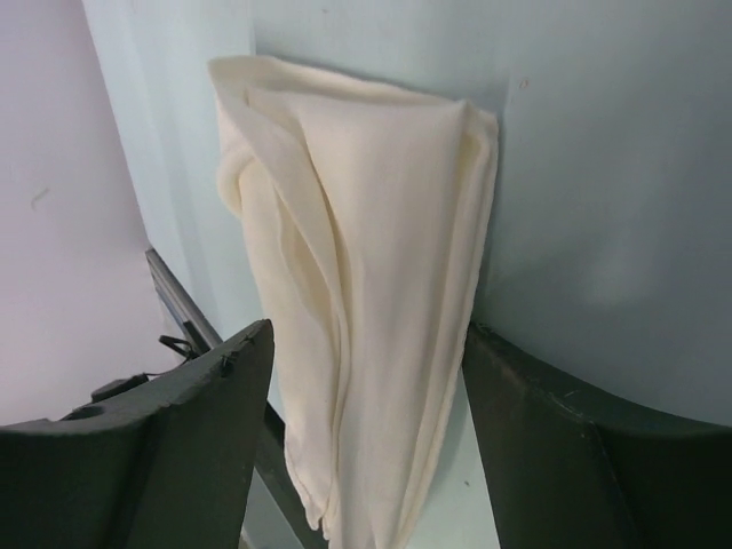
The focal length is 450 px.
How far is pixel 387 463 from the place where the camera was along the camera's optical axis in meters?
0.170

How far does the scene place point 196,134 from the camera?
1.081 feet

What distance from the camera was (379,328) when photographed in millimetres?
149

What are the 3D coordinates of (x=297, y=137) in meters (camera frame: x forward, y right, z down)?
(0.152, -0.025, -0.048)

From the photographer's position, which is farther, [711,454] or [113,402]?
[113,402]

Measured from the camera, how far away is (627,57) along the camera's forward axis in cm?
8.9

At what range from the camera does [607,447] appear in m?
0.061

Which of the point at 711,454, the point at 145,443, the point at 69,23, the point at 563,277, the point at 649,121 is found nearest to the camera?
the point at 711,454

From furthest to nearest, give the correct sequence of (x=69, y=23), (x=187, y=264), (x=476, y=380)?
1. (x=69, y=23)
2. (x=187, y=264)
3. (x=476, y=380)

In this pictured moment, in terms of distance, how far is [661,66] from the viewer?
85 millimetres

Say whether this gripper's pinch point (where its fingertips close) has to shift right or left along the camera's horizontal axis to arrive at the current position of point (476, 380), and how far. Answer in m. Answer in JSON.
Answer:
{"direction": "right", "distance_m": 0.034}

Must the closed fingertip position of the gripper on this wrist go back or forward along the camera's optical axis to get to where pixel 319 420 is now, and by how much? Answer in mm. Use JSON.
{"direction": "forward", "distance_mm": 84}

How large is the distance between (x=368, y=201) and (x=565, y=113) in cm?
5.8

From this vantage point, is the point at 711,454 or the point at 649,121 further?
the point at 649,121

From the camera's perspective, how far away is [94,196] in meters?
0.651

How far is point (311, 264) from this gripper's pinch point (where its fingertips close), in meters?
0.042

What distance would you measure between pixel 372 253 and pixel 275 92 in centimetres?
7.6

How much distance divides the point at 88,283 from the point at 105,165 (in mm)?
190

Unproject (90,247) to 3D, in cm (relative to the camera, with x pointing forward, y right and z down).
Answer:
(67.7, -42.9, -4.6)

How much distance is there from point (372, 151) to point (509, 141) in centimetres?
3.8

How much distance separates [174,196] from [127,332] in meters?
0.432

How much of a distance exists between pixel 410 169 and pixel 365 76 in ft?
0.178

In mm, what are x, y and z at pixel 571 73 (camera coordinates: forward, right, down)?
(99, 45, -46)

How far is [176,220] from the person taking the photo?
0.473 metres

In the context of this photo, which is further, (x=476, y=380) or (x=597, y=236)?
(x=476, y=380)

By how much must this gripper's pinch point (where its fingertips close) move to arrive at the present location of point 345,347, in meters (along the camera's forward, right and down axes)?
(0.037, -0.009, 0.012)

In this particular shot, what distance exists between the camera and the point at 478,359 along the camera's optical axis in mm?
133
